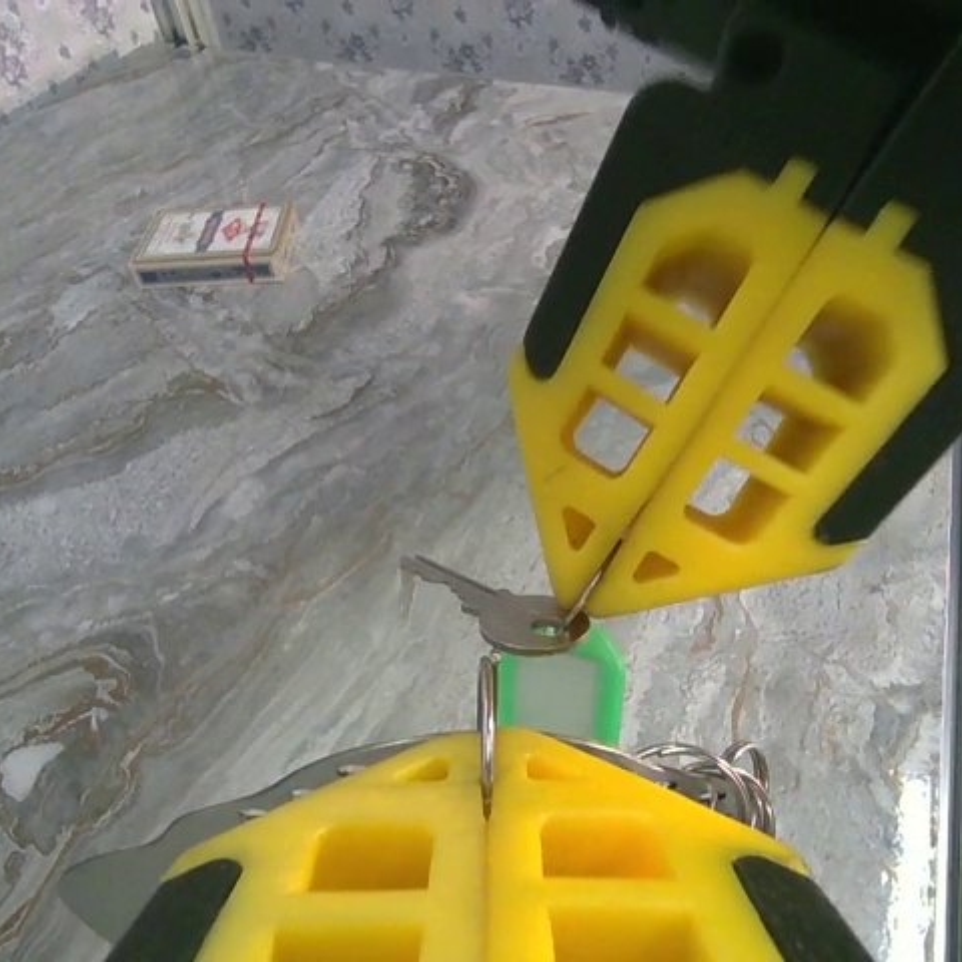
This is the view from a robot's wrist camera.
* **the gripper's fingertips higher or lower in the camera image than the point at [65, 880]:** higher
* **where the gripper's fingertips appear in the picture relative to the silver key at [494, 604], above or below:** below
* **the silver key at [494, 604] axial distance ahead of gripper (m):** 0.032
